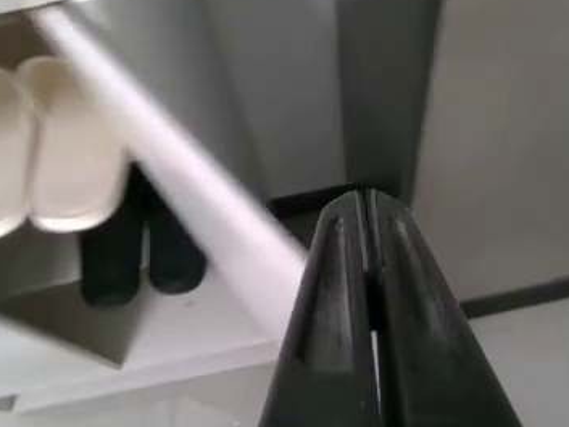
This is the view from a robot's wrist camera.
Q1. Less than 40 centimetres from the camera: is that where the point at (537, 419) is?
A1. no

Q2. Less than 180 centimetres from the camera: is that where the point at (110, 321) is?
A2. yes

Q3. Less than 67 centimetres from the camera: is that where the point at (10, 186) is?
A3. yes

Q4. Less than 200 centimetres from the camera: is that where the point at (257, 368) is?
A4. yes

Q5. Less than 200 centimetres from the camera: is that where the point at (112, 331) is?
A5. yes

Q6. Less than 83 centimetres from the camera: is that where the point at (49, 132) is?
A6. yes

